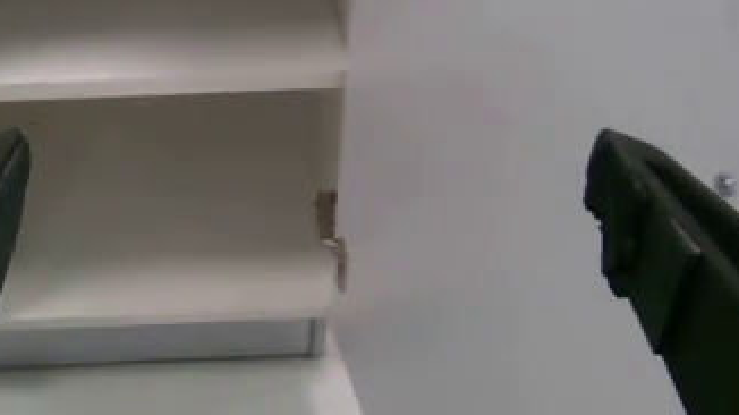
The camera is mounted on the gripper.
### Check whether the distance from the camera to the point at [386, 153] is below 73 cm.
Yes

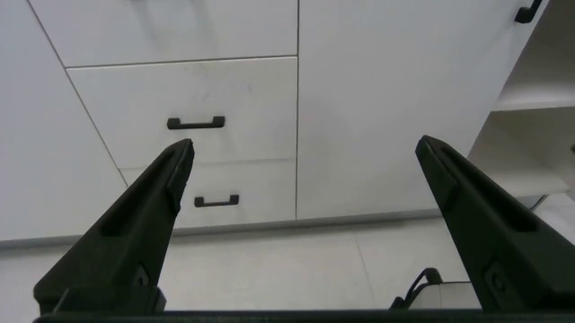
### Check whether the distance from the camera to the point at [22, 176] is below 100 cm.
Yes

